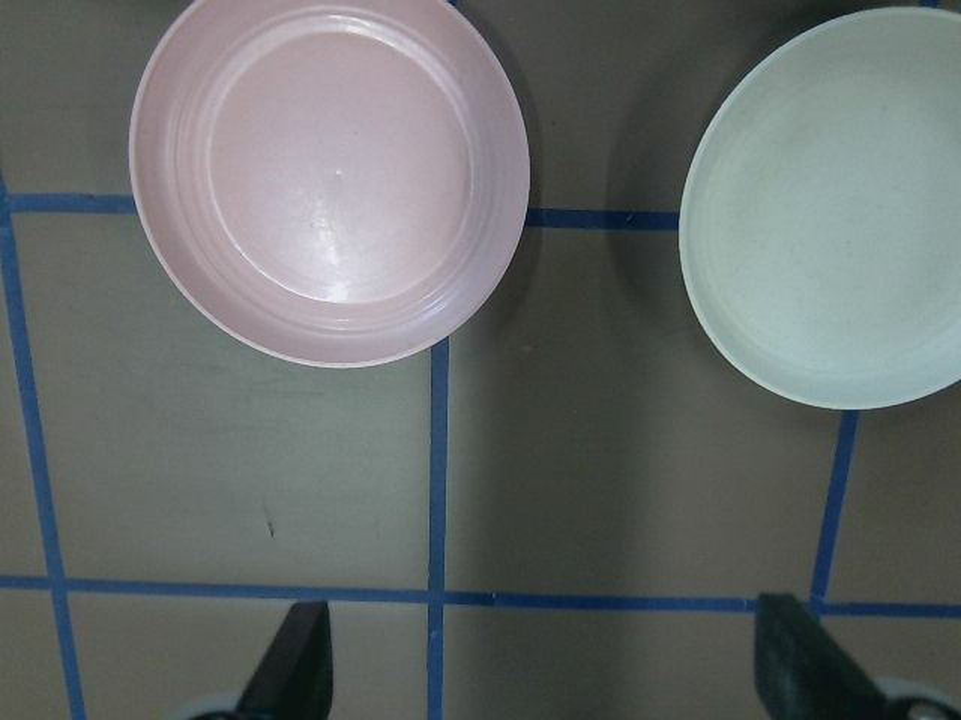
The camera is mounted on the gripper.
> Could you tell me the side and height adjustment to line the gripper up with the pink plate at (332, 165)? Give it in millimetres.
Left 94 millimetres / up 137 millimetres.
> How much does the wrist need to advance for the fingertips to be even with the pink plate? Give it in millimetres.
About 224 millimetres.
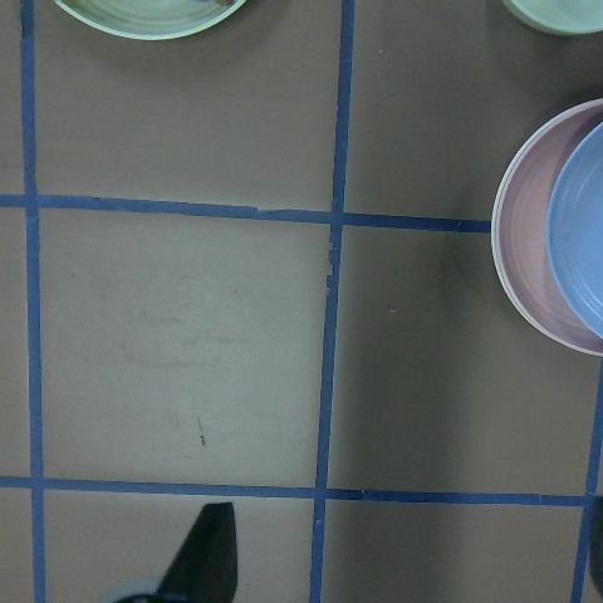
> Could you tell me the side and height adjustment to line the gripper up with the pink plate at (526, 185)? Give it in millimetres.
Right 116 millimetres / up 117 millimetres.
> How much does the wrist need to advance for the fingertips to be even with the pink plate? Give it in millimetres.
About 323 millimetres.
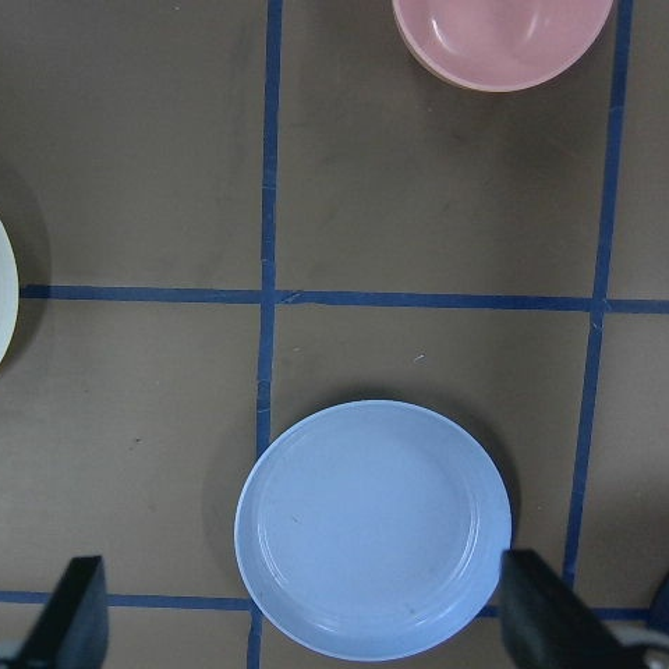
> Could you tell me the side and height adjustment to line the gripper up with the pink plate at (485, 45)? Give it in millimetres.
Right 144 millimetres / up 220 millimetres.
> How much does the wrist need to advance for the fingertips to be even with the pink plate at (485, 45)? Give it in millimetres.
About 300 millimetres.
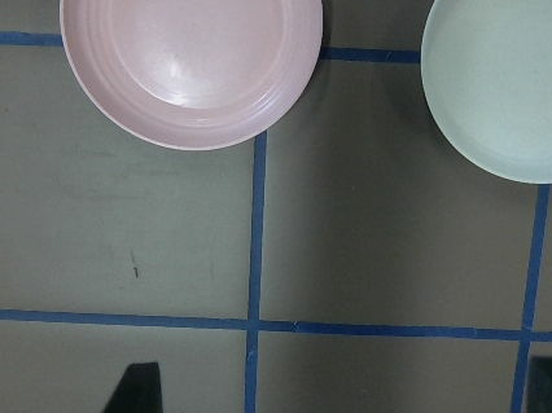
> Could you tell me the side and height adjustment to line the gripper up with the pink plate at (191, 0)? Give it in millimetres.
Left 96 millimetres / up 145 millimetres.
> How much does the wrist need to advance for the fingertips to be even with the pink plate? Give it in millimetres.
About 333 millimetres.
